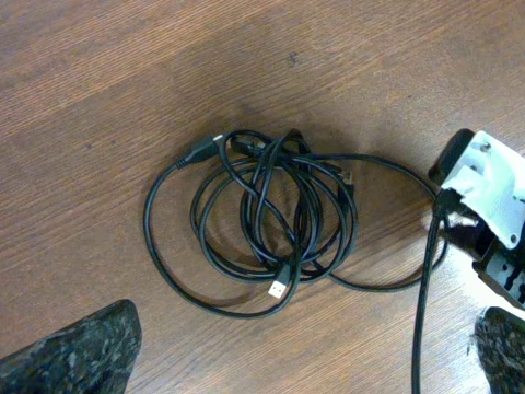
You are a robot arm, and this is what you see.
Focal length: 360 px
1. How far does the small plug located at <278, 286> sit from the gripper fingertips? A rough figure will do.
about 0.25 meters
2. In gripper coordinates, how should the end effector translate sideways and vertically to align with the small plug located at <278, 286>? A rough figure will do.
0.04 meters to the left / 0.15 meters down
